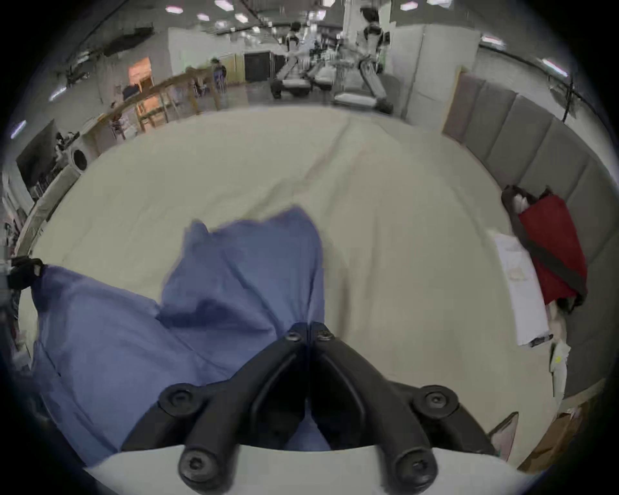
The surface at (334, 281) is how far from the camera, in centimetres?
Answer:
about 17.8 cm
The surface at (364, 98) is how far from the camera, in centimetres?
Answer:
about 154.6 cm
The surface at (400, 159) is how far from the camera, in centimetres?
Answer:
about 33.6 cm
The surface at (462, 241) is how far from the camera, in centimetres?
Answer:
about 21.0 cm
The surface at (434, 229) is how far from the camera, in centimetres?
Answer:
about 22.0 cm
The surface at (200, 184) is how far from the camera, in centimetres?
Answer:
about 25.5 cm
